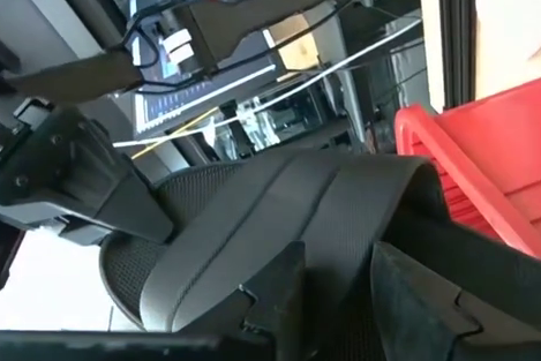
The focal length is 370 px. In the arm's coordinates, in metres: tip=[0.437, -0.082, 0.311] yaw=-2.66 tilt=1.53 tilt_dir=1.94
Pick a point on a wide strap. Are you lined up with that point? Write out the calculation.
Wide strap: at (313, 213)
Where the gripper would land if lowered straight down: (338, 257)
Gap right in the picture ≈ -0.010 m
Gap up in the picture ≈ -0.017 m, ignoring height (the point only appears above the landing spot because of the viewpoint)
Picture right, in the arm's axes = (cos(yaw), sin(yaw)) = (cos(-2.66), sin(-2.66)) = (-0.886, -0.463)
Picture up, in the arm's axes = (-sin(yaw), cos(yaw)) = (0.463, -0.886)
Move = gap right × picture right + gap up × picture up = -0.010 × (-0.886, -0.463) + (-0.017) × (0.463, -0.886) = (0.001, 0.020) m
New position = tip + move = (0.437, -0.082) + (0.001, 0.020) = (0.438, -0.062) m
Distance to move = √(0.001² + 0.020²) = 0.02002 m
Lined up (within 0.02 m)? 0.02002 ≥ 0.02, so no
